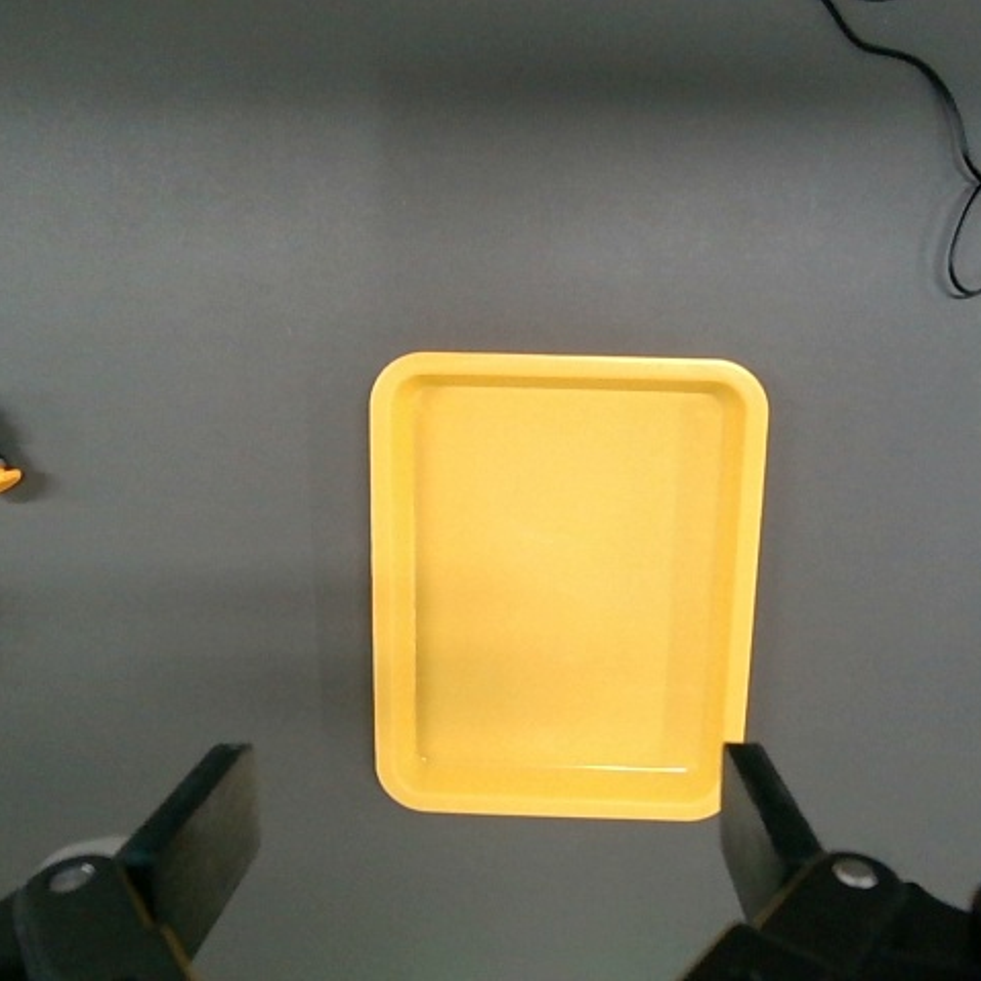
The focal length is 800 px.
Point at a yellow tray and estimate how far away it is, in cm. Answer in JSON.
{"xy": [568, 500], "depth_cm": 56.2}
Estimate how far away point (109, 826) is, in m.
0.626
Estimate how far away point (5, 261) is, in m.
0.551
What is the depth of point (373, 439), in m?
0.531
